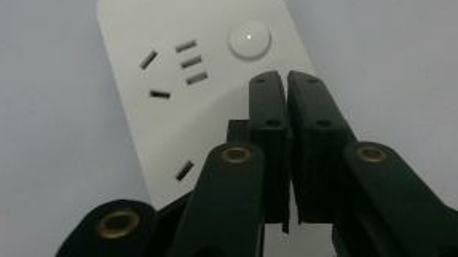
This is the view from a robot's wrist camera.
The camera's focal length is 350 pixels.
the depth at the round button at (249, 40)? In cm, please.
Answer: Roughly 12.6 centimetres
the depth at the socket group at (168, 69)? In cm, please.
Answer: Roughly 12.8 centimetres
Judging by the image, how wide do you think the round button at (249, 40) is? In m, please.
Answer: Roughly 0.015 metres
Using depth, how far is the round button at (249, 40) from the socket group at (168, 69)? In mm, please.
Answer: Roughly 32 millimetres
